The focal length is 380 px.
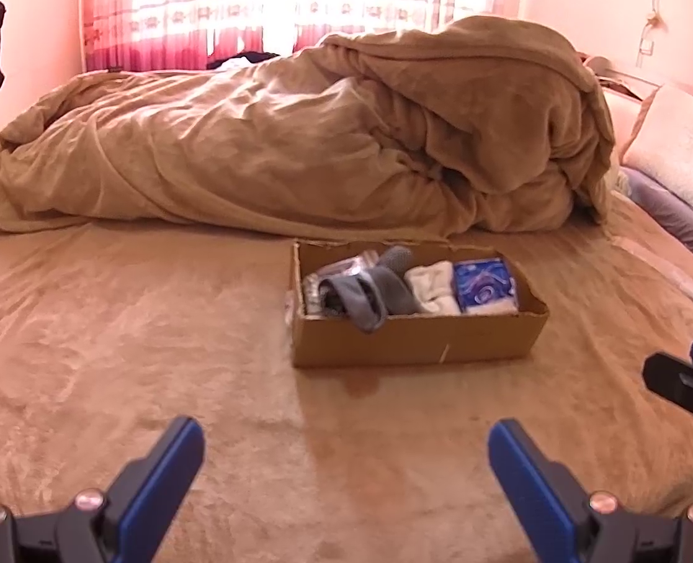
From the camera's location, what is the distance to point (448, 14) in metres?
2.226

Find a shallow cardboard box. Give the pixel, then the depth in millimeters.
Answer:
(417, 343), 338 millimeters

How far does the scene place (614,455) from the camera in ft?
0.929

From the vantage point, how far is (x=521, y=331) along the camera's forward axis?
34.9 centimetres

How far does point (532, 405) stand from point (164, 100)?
0.758 metres

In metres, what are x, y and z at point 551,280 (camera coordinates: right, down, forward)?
(0.313, -0.007, 0.523)

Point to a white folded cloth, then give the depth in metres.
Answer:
(432, 288), 0.379 metres

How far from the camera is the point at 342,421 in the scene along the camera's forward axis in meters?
0.301

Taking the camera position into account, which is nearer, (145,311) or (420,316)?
(420,316)

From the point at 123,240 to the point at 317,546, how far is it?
0.499 meters

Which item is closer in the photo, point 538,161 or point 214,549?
point 214,549

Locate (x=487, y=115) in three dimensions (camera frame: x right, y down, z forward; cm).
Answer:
(18.0, -21.8, 43.5)

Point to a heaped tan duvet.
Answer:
[320,136]

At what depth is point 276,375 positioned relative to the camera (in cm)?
33.1

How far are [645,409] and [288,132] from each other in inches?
22.58

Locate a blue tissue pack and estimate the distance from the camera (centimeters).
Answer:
(484, 286), 36.3 centimeters

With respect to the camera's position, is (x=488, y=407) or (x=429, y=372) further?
(x=429, y=372)

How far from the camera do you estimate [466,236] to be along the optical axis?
60.3 cm

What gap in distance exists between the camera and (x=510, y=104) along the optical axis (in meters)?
0.421

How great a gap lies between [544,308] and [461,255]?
4.68 inches

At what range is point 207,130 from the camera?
50.8cm
